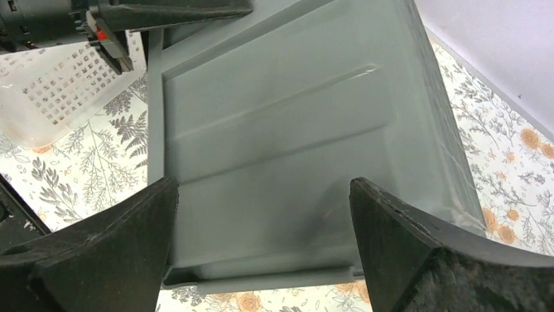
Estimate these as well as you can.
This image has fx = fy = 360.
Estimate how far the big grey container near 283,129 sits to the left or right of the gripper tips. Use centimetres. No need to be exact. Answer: Probably 1cm to the right.
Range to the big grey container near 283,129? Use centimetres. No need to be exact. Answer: The depth is 19cm.
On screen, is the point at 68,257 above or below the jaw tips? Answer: In the shot, the point at 68,257 is below the jaw tips.
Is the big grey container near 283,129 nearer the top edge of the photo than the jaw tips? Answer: Yes.
